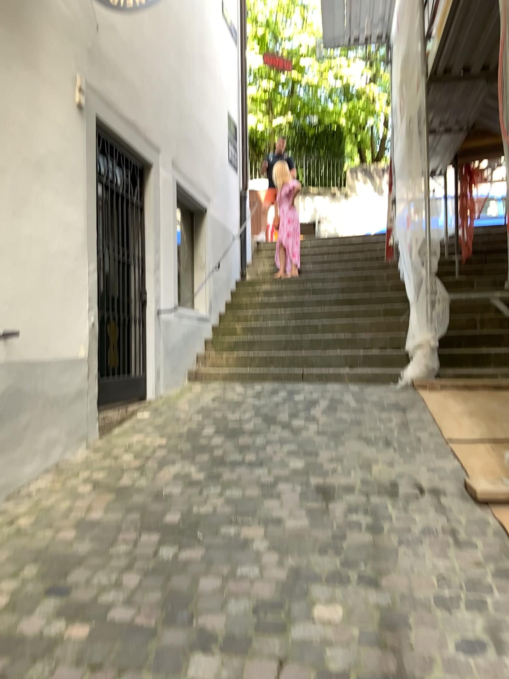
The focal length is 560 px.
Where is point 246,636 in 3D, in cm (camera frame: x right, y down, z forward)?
(-3, 93, 176)

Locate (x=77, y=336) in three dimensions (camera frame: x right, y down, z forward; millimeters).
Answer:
(-1173, -4, 3709)

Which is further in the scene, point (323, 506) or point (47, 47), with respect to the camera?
point (47, 47)

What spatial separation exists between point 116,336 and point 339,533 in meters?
2.69

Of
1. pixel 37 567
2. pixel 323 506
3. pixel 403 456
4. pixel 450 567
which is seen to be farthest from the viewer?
pixel 403 456

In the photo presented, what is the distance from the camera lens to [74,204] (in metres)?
3.70

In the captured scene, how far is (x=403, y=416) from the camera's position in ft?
13.6

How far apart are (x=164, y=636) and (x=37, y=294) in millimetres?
2134

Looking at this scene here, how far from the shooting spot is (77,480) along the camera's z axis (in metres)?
3.16

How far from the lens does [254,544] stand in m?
2.32

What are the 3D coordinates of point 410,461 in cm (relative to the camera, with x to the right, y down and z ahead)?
(88, 70, 320)

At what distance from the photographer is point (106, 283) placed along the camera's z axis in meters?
4.30

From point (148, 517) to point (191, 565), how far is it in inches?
20.1

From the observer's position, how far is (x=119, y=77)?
171 inches

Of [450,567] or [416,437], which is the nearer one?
[450,567]

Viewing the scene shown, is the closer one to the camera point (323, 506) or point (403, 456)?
point (323, 506)

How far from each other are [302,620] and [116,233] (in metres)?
3.37

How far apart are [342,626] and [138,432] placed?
2594 millimetres

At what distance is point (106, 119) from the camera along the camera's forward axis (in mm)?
4191

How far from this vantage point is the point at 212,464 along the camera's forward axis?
3330 millimetres

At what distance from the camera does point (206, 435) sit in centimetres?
394

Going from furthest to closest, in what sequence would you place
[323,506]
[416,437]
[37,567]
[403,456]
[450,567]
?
[416,437]
[403,456]
[323,506]
[37,567]
[450,567]

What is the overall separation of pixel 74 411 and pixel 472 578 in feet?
8.45
